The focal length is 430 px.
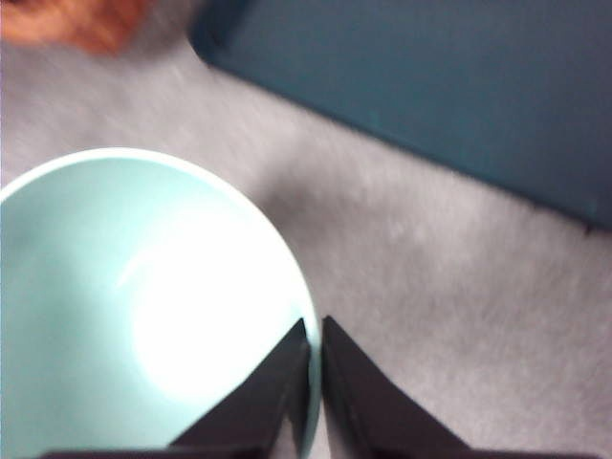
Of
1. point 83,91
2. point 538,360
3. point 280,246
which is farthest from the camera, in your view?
point 83,91

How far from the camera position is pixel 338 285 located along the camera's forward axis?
8.27 inches

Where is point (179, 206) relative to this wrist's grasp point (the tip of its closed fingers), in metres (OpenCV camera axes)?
(-0.046, -0.037, 0.023)

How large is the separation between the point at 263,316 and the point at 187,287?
3.3 cm

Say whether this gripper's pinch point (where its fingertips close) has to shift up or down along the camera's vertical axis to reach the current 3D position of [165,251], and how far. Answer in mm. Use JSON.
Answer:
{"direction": "up", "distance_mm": 21}

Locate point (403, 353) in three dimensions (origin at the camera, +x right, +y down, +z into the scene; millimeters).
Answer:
(41, 57, 197)

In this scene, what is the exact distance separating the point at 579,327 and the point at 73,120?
0.957 feet

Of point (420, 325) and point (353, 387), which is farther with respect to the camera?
point (420, 325)

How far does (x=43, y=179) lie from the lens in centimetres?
12.1

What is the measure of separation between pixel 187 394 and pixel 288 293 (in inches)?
2.32

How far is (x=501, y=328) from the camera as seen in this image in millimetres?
193

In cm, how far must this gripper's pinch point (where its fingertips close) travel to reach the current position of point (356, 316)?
8.5

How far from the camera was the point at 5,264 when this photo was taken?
0.453ft

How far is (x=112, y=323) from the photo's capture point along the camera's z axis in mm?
166

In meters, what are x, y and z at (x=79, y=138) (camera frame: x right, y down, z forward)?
(-0.139, -0.054, 0.257)

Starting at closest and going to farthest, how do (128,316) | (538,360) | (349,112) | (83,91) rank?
(128,316) < (538,360) < (349,112) < (83,91)

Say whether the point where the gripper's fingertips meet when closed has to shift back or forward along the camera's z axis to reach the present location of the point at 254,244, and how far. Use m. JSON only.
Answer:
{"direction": "forward", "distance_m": 0.028}

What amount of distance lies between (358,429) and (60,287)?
0.129m

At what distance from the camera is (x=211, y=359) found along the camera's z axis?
0.164m

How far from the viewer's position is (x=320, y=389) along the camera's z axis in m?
0.103

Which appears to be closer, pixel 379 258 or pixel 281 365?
pixel 281 365

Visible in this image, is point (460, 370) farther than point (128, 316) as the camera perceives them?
Yes

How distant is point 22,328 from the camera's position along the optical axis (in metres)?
0.147

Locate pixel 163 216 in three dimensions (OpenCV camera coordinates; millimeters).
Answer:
(-52, -4, 151)

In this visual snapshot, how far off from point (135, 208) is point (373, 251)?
0.112 meters

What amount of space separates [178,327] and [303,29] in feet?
0.583

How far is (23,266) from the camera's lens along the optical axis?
14.3 cm
